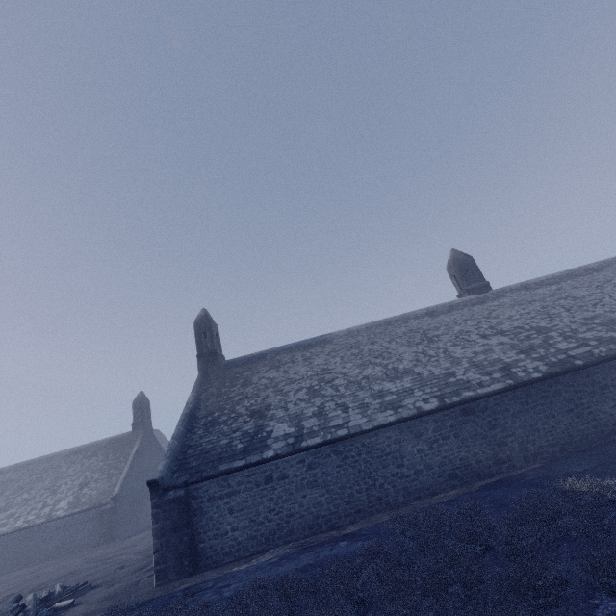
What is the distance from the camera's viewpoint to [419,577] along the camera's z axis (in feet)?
17.9

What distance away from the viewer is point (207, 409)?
51.5 feet

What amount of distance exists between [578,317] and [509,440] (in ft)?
30.2

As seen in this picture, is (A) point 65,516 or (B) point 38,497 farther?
(B) point 38,497

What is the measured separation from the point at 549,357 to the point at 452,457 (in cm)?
661

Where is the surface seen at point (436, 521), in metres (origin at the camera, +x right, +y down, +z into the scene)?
(3.22, 5.33, 7.71)

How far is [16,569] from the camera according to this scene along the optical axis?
24125 millimetres

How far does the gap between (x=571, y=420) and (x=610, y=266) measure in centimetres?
1596

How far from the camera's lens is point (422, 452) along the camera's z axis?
12016 mm

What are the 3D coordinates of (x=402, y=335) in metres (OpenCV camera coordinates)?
(5.73, 1.66, 18.62)

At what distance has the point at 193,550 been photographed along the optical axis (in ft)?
36.0

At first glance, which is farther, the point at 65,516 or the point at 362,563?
the point at 65,516

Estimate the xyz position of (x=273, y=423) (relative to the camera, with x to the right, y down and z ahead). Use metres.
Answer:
(-1.52, 5.12, 13.72)

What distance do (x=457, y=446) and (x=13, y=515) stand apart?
1435 inches

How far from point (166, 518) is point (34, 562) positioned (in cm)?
2449

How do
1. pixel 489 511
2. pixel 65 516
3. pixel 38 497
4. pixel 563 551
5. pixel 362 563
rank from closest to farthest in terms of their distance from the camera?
pixel 563 551, pixel 362 563, pixel 489 511, pixel 65 516, pixel 38 497

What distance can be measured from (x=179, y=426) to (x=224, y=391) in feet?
9.84

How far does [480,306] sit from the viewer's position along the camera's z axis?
20.3 metres

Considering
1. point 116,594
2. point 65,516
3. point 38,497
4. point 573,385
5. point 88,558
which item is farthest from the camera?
point 38,497

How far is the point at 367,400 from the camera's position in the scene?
45.1 ft

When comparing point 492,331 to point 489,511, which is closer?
point 489,511

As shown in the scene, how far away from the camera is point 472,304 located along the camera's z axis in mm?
20828

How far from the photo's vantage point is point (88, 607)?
1034cm
